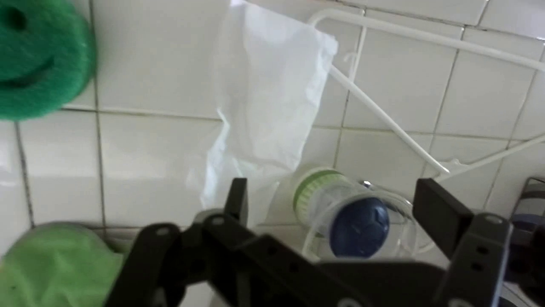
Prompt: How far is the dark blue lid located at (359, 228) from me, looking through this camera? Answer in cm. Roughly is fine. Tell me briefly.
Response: I'd estimate 24 centimeters.

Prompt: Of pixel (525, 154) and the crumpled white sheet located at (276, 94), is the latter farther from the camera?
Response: No.

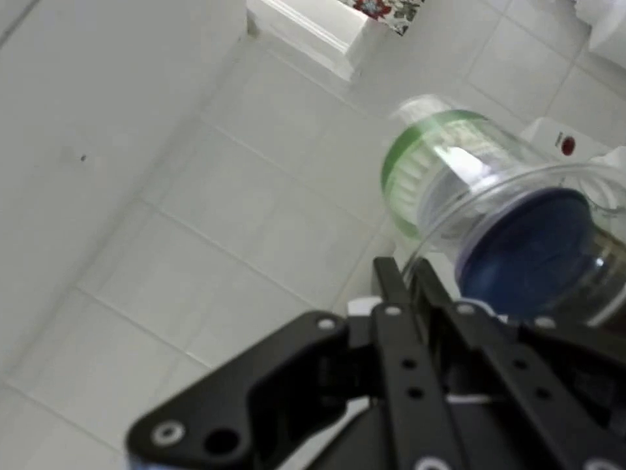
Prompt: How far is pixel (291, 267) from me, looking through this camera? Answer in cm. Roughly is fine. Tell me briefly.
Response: I'd estimate 53 centimeters.

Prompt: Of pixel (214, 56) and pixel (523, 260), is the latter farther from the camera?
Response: No.

